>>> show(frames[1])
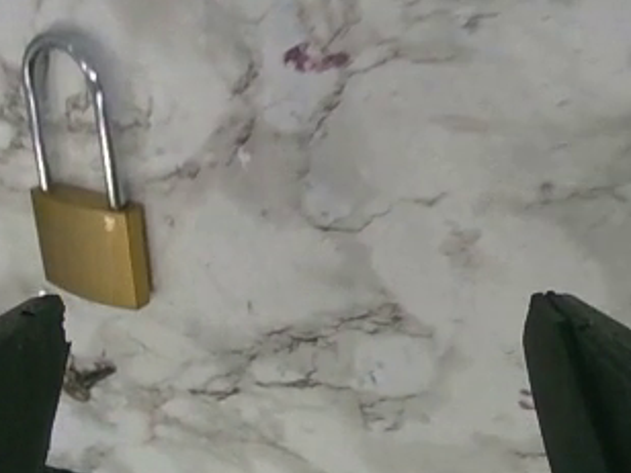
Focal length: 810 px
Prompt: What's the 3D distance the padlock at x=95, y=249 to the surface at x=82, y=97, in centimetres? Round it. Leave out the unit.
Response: 6

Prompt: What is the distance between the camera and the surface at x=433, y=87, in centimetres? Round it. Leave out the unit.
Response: 25

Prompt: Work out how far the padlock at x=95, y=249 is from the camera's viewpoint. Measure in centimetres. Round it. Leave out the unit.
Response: 34

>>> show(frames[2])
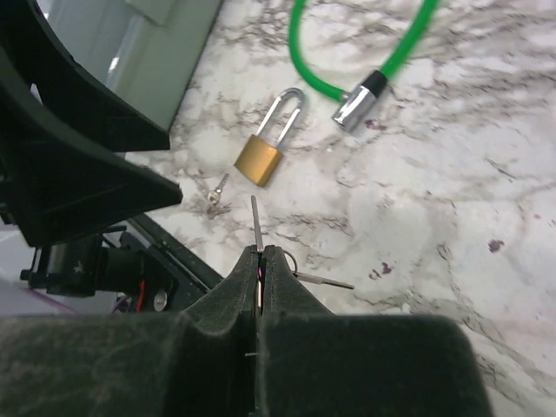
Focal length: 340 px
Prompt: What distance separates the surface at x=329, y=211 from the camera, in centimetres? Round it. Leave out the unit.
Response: 32

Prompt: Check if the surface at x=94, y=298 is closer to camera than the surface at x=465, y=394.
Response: nope

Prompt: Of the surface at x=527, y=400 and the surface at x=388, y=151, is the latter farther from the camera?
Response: yep

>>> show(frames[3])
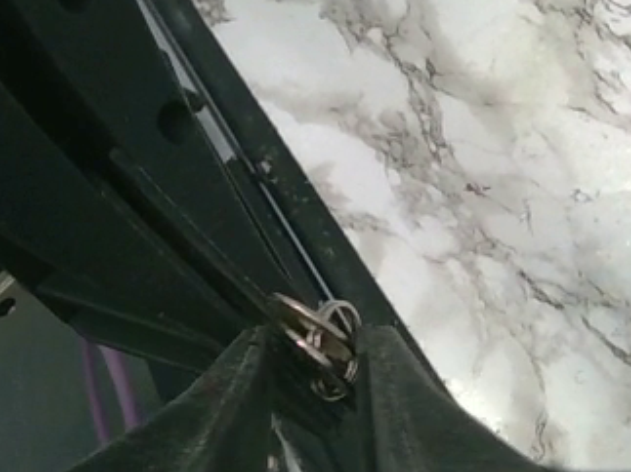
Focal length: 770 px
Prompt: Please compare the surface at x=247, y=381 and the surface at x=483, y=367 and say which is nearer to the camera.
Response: surface at x=247, y=381

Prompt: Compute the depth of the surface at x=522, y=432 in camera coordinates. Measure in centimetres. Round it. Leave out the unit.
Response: 36

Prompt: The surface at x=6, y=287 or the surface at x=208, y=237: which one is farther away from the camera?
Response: surface at x=6, y=287

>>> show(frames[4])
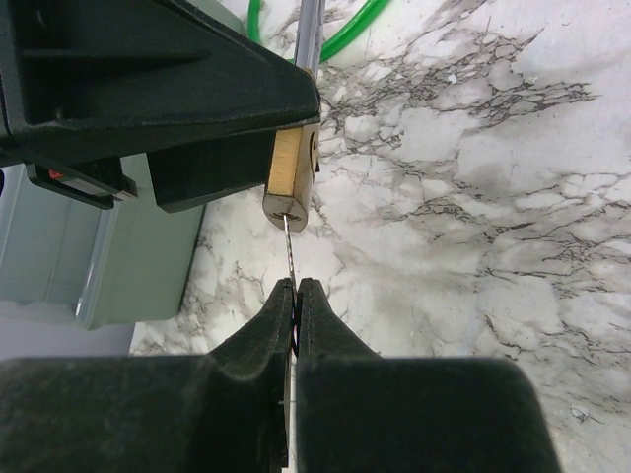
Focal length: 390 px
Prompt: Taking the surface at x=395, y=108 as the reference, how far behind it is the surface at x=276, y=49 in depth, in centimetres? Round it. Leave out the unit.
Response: 14

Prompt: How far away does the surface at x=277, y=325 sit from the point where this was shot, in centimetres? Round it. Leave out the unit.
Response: 10

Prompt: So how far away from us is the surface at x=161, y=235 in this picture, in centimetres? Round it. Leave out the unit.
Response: 46

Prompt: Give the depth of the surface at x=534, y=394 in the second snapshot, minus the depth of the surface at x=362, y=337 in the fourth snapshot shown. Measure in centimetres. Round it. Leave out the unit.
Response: -9

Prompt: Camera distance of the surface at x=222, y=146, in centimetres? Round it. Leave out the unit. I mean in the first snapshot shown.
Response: 30

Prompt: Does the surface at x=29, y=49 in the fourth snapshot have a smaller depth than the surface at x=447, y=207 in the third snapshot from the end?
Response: yep

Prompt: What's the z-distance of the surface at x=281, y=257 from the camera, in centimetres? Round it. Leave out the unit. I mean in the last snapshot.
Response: 37

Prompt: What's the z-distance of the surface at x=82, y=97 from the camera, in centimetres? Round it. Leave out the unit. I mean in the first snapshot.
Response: 33

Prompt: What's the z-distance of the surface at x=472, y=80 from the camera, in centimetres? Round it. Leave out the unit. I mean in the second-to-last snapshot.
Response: 44

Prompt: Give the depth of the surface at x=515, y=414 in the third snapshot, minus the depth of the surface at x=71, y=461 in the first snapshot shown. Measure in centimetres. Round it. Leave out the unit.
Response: -8

